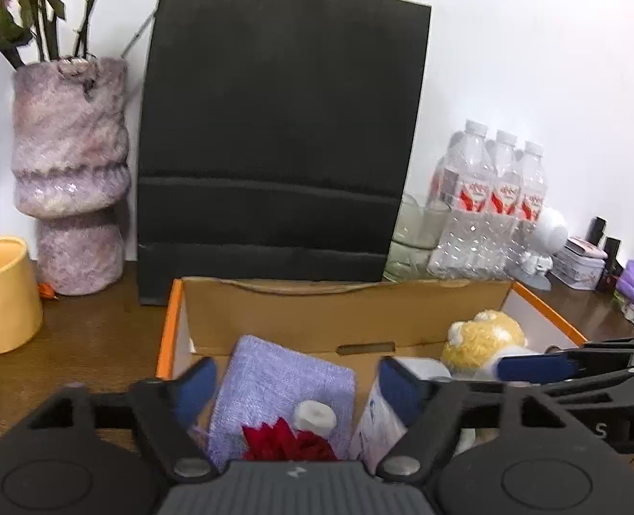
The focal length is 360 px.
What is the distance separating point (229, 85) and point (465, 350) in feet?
0.976

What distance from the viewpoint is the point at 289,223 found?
1.131ft

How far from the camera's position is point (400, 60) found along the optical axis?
11.66 inches

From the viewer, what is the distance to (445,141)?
47.2cm

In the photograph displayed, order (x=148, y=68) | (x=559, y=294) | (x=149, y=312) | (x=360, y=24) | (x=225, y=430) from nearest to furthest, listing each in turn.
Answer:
1. (x=225, y=430)
2. (x=148, y=68)
3. (x=360, y=24)
4. (x=149, y=312)
5. (x=559, y=294)

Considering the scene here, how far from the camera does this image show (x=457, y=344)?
0.270 meters

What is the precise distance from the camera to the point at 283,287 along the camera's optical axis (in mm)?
275

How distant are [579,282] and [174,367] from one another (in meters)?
0.703

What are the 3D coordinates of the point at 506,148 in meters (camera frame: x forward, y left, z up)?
(0.457, -0.279, 0.162)

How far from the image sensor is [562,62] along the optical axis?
44.7 centimetres

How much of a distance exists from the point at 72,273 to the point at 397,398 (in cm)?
34.1

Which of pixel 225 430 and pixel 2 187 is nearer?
pixel 225 430

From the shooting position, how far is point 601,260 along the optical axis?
1.835 ft

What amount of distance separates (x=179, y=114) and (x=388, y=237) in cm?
23.9

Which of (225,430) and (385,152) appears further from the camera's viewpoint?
(385,152)

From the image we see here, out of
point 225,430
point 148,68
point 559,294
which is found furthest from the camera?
point 559,294

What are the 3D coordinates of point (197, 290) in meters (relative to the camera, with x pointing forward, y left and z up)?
(0.255, 0.089, -0.024)

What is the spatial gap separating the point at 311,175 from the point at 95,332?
0.251 meters

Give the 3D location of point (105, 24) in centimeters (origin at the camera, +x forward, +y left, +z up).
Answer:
(30.1, 24.3, 28.1)

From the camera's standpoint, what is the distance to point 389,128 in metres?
0.321

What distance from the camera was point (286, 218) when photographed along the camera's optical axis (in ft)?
1.122

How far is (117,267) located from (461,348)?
0.359 metres
